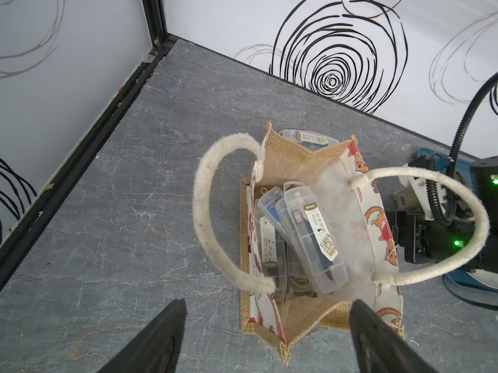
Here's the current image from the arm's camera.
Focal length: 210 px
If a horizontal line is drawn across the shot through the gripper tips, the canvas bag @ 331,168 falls above it.
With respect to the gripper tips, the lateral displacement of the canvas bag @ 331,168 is 9 centimetres right.
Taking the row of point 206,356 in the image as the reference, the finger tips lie above it.
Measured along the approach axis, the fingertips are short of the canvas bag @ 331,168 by 22 centimetres.
